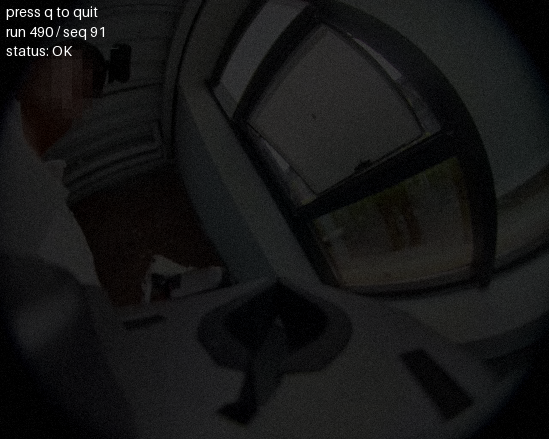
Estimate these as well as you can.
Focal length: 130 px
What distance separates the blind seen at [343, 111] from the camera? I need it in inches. Around 22 inches.
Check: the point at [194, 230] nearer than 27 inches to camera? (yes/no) No.
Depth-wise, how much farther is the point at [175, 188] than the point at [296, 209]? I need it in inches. Around 28 inches.
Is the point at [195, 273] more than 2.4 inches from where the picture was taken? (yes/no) Yes.
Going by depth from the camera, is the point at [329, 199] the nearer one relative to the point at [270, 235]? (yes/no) Yes.
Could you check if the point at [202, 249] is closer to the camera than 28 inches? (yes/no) No.
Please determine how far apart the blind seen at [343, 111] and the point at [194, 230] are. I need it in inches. Around 74 inches.
